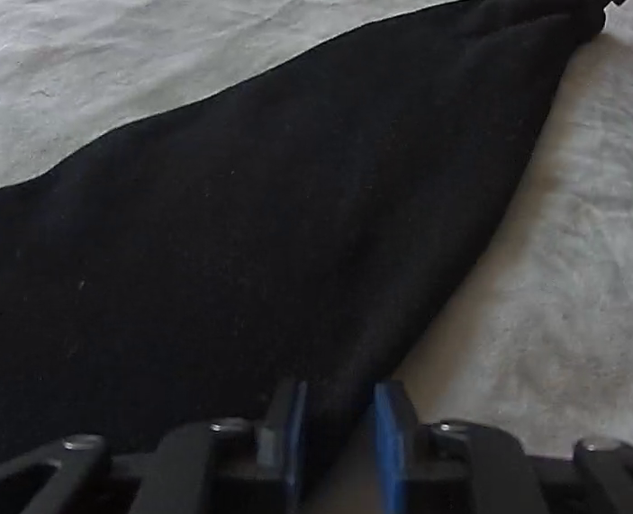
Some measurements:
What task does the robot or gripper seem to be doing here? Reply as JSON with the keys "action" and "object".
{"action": "handling or picking up", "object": "black cloth"}
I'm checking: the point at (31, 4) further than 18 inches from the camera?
No.
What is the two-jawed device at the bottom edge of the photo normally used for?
Gripping and holding objects
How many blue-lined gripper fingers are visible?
Two
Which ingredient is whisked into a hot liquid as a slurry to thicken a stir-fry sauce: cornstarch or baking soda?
Cornstarch
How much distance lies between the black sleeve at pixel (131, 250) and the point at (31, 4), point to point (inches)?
~8.3 inches
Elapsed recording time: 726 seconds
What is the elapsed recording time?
726 seconds
